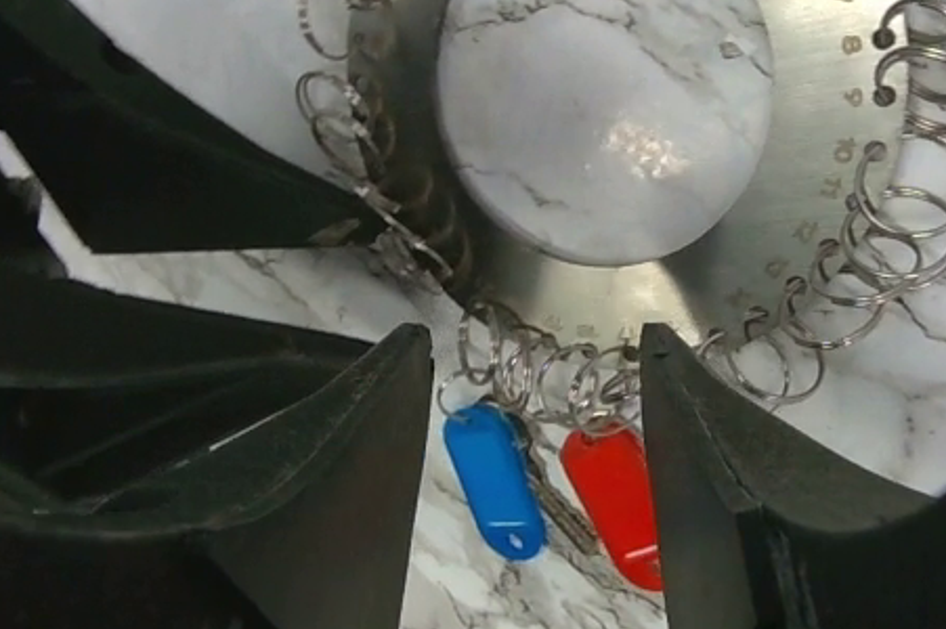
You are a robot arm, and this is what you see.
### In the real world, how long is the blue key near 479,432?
4.7 centimetres

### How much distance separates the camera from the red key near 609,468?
21.5 centimetres

